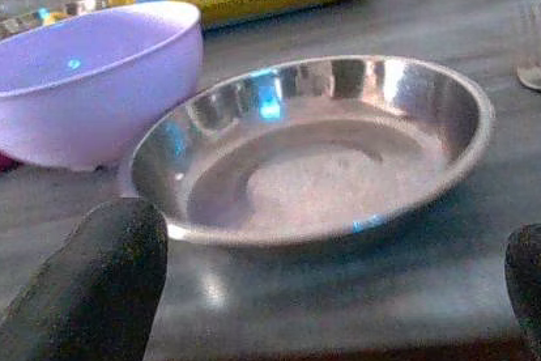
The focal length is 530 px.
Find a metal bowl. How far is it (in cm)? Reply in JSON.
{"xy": [302, 152], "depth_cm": 23.9}
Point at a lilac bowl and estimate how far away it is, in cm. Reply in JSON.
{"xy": [60, 96], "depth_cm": 22.9}
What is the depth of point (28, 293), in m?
0.068
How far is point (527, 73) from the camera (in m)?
0.269
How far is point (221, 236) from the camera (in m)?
0.168
